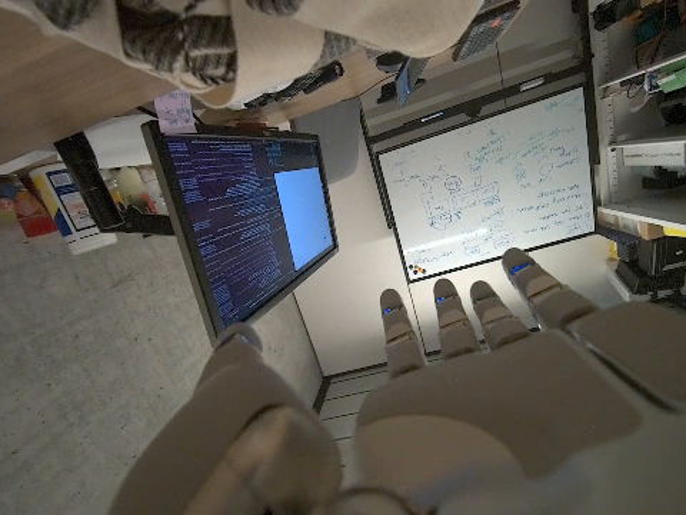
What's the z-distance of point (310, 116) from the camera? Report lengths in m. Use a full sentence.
From where the picture was taken, point (310, 116) is about 1.506 metres away.
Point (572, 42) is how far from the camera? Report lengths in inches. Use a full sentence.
The estimated depth of point (572, 42) from the camera is 63.4 inches.
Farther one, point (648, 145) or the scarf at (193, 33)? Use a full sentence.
Between point (648, 145) and the scarf at (193, 33), the object deeper in the scene is point (648, 145).
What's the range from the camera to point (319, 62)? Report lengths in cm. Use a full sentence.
Point (319, 62) appears at a camera distance of 23.4 centimetres.
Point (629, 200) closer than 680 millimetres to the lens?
No.
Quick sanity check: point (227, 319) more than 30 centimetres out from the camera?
Yes.
